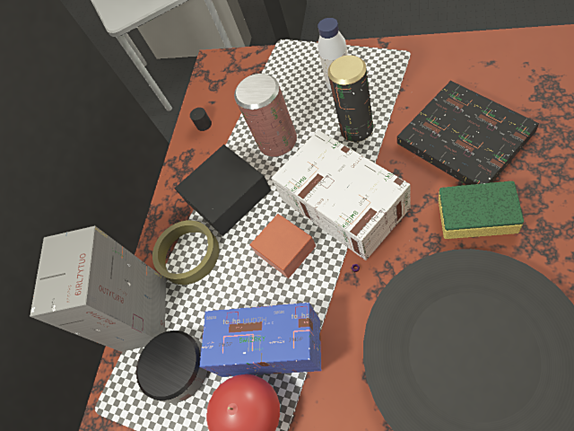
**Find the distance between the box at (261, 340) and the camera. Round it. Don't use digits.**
Twenty-one inches

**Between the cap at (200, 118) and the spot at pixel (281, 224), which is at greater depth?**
The cap at (200, 118)

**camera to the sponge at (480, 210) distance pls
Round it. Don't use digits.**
Twenty-three inches

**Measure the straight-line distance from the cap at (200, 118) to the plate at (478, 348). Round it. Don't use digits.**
Twenty-two inches

